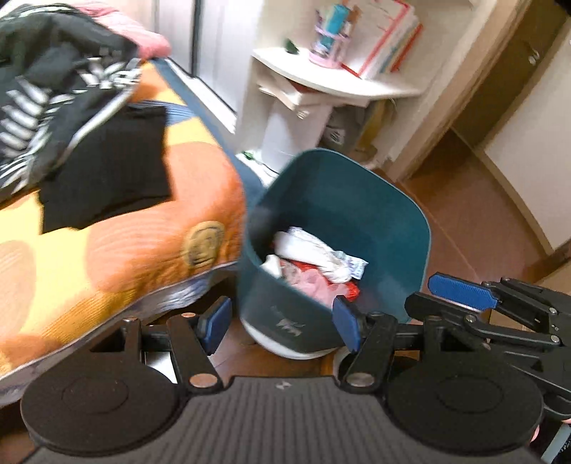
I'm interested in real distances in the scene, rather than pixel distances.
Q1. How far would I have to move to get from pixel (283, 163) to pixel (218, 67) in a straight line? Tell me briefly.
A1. My estimate is 18.8 inches.

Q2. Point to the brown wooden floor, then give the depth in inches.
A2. (475, 221), 44.5 inches

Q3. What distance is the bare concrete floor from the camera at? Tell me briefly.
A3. I don't see a bare concrete floor.

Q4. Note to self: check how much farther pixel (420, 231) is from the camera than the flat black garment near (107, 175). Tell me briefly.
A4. by 2.7 inches

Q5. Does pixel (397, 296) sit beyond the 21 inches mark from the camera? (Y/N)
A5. N

